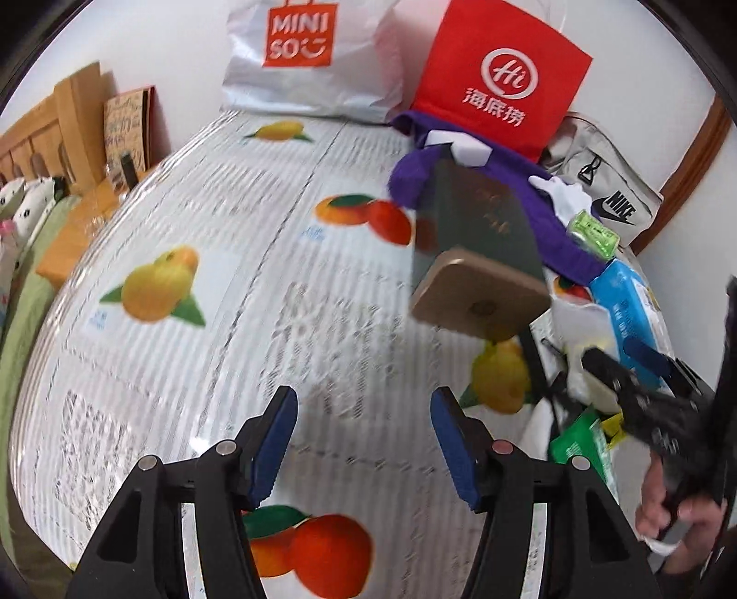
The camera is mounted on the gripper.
Input: Please report the distance between the lens and the spot at pixel x=326, y=185. Give it in inches. A rough figure will do. Say it as you would aloud.
Output: nine inches
Input: Please report the distance between the lens and the spot at pixel x=342, y=554. Give it in inches. A rough figure will do. Say it as you would aloud.
Output: four inches
Input: Please report the distance between the lens and the spot at pixel x=531, y=218. Give it in inches. A rough figure will do. Say it as you would aloud.
Output: twelve inches
Input: Please report the distance between the lens and the spot at pixel x=556, y=348. Give it in inches. A rough figure will do. Say it as you would aloud.
Output: eight inches
Input: Please report the distance between the lens and the spot at pixel x=484, y=206. Give it in inches. A rough figure will do. Say it as you would aloud.
Output: seven inches
Input: Please report the distance between the lens and the spot at pixel x=305, y=353. Give it in inches. A rough figure will do. Say it as you would aloud.
Output: six inches
Input: how far away is the spot at pixel x=449, y=258 from the camera in this shot
Give it in inches. A rough figure will do. Say it as you would aloud.
Output: five inches
